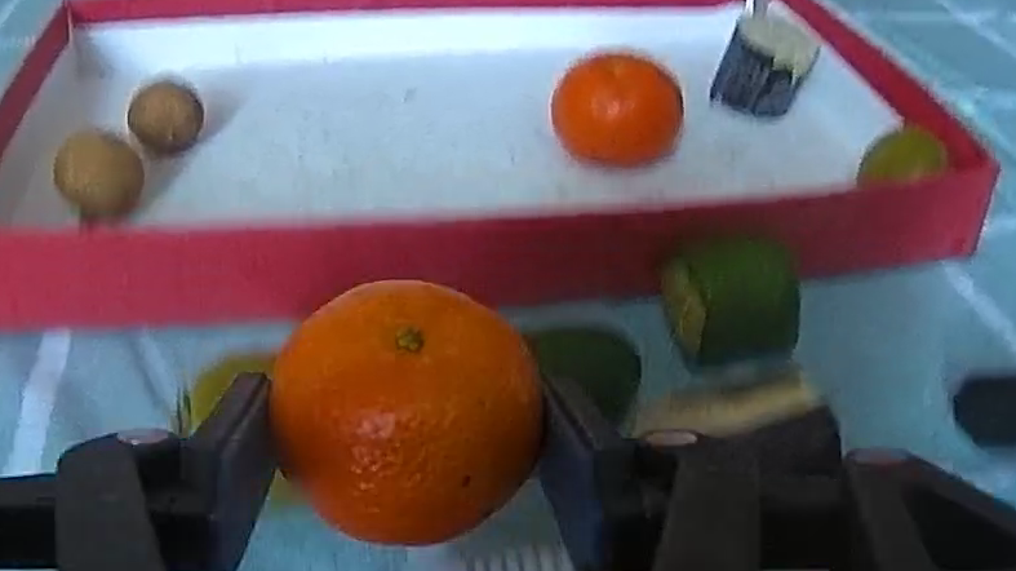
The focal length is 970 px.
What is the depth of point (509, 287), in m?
0.255
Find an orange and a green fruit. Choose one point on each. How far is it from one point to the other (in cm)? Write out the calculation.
Orange: at (404, 394), depth ≈ 13.3 cm
Green fruit: at (905, 155), depth ≈ 28.0 cm
Offset across the image ≈ 16.3 cm
Depth offset = 28.0 − 13.3 = 14.7 cm
Straight-line distance = √(offset across the image² + depth offset²) = √(16.3² + 14.7²) = 21.9 cm
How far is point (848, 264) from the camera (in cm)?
26.7
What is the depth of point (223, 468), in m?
0.114
